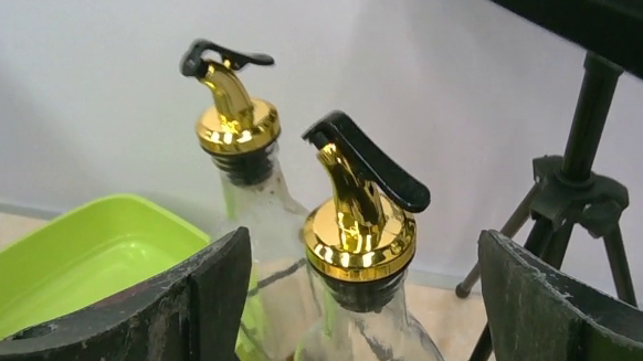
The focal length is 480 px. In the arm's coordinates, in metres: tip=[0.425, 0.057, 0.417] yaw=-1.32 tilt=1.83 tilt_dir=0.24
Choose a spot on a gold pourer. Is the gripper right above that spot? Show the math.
Gold pourer: pixel (358, 232)
Where the gripper would land: (364, 241)
Gap right in the picture ≈ -0.002 m
Gap up in the picture ≈ -0.010 m
Picture right, in the arm's axes = (cos(yaw), sin(yaw)) = (cos(-1.32), sin(-1.32)) = (0.248, -0.969)
Picture up, in the arm's axes = (-sin(yaw), cos(yaw)) = (0.969, 0.248)
Move = gap right * picture right + gap up * picture up = -0.002 * (0.248, -0.969) + (-0.010) * (0.969, 0.248) = (-0.010, -0.001) m
Goal = tip + move = (0.425, 0.057) + (-0.010, -0.001) = (0.415, 0.056) m
Length of the move = sqrt((-0.010)^2 + (-0.001)^2) = 0.010 m
Lined up (within 0.02 m)? 0.010 < 0.02, so yes
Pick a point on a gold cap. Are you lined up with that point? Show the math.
Gold cap: pixel (238, 128)
Where the gripper would land: (364, 241)
Gap right in the picture ≈ -0.054 m
Gap up in the picture ≈ 0.063 m
Picture right, in the arm's axes = (cos(yaw), sin(yaw)) = (cos(-1.32), sin(-1.32)) = (0.248, -0.969)
Picture up, in the arm's axes = (-sin(yaw), cos(yaw)) = (0.969, 0.248)
Move = gap right * picture right + gap up * picture up = -0.054 * (0.248, -0.969) + 0.063 * (0.969, 0.248) = (0.048, 0.068) m
Goal = tip + move = (0.425, 0.057) + (0.048, 0.068) = (0.473, 0.125) m
Length of the move = sqrt(0.048^2 + 0.068^2) = 0.083 m
Lined up (within 0.02 m)? 0.083 >= 0.02, so no
